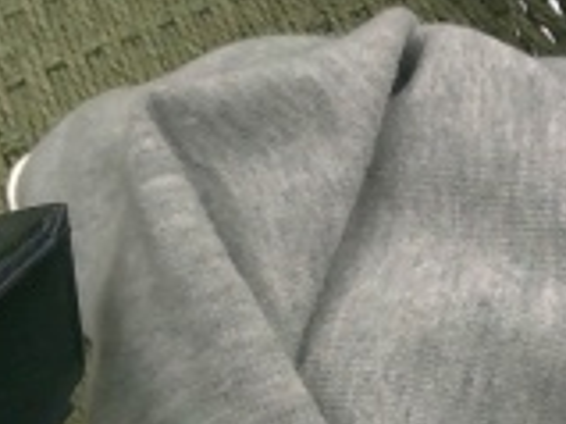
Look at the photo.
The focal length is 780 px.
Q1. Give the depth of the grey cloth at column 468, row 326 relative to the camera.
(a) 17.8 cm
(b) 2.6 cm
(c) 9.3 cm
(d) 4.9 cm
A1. (c) 9.3 cm

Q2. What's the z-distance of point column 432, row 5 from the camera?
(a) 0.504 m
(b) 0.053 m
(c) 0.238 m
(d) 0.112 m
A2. (c) 0.238 m

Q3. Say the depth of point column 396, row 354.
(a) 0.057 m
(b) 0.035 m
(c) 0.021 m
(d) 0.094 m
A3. (d) 0.094 m

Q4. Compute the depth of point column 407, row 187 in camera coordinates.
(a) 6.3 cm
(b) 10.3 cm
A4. (b) 10.3 cm

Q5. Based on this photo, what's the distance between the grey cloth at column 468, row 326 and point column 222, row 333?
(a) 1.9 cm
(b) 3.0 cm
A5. (b) 3.0 cm

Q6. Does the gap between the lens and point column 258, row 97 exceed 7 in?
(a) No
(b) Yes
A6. (a) No

